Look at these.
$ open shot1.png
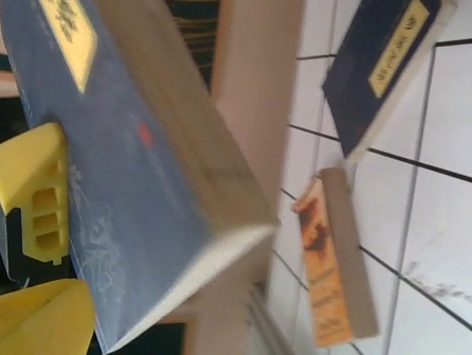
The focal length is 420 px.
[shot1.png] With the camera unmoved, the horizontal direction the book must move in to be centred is left.
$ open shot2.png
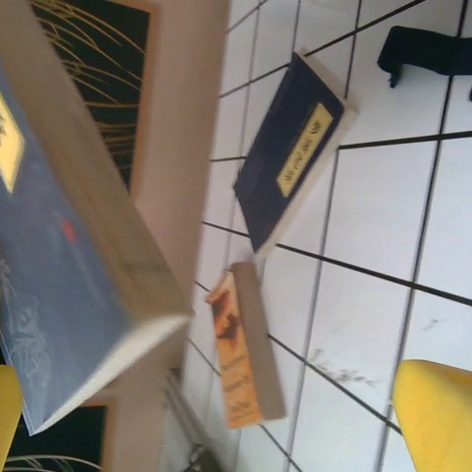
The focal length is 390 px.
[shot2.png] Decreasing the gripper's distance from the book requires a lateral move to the right.
